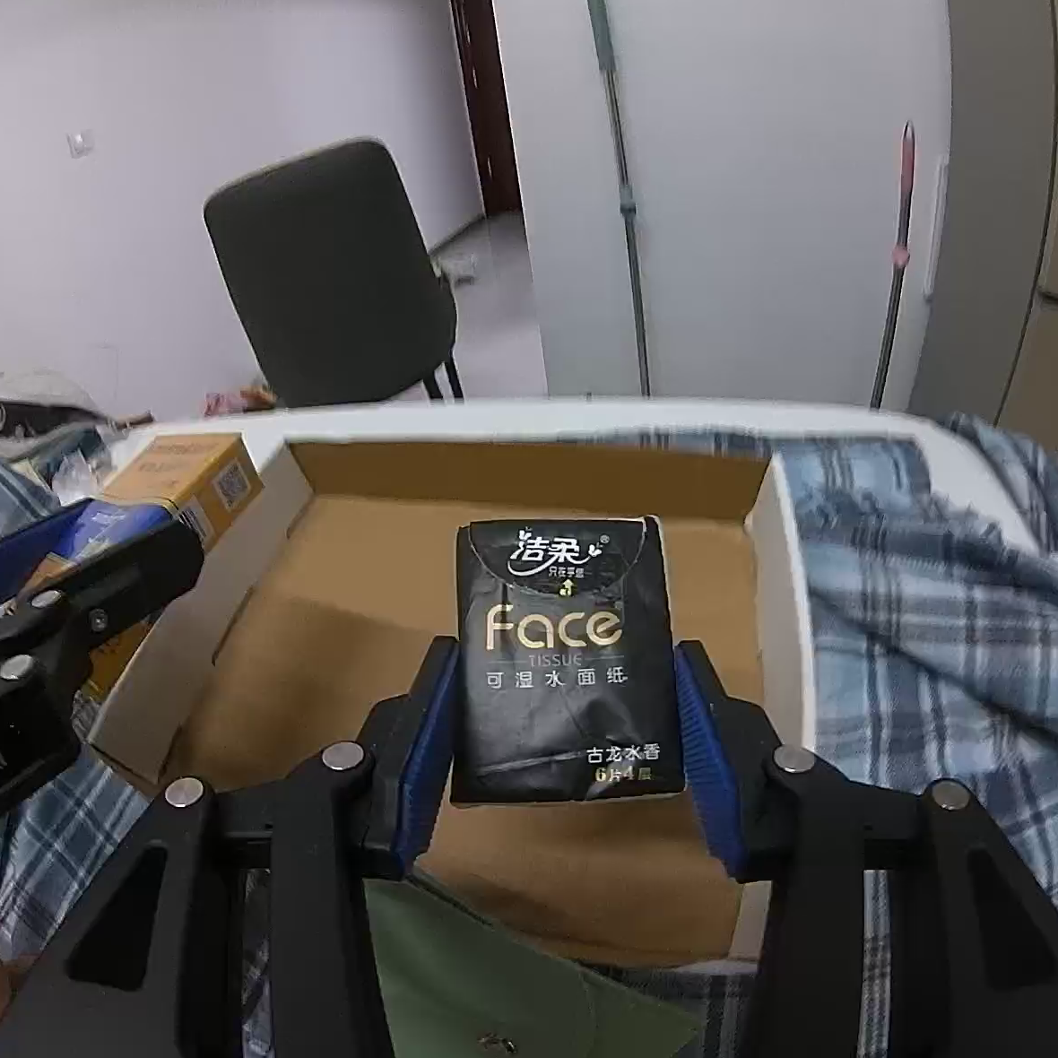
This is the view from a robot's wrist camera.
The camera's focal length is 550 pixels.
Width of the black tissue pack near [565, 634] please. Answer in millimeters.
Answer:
43 millimeters
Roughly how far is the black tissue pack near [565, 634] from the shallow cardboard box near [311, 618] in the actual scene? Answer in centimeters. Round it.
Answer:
16 centimeters
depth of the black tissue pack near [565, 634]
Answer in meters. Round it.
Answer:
0.11 meters
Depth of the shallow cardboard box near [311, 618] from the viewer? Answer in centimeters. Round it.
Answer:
23 centimeters
